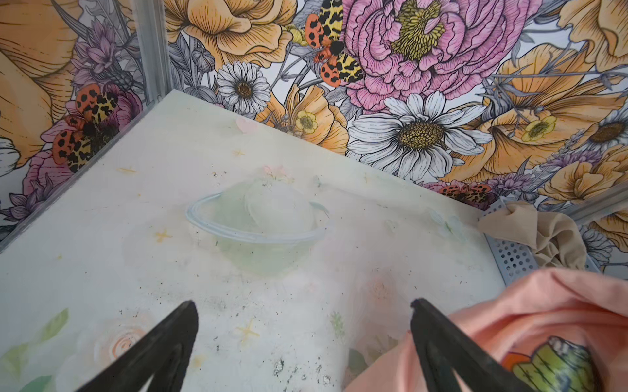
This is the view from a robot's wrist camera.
lateral delta fingertips to the T-shirt at column 526, row 322
Use a full sentence.
Answer:
Compared with the fingertips, the T-shirt at column 526, row 322 sits off to the side by 20.0 cm to the right.
How much up-down offset separates the T-shirt at column 526, row 322 from the TCP's approach line in the tool frame? Use a full sentence.
Answer:
The gripper-frame vertical offset from the gripper line to the T-shirt at column 526, row 322 comes out to 10.2 cm down.
How far does the arm still need to advance before the fingertips are even with the T-shirt at column 526, row 322? Use a full sentence.
Answer:
The axial distance from the jaws to the T-shirt at column 526, row 322 is 6.3 cm.
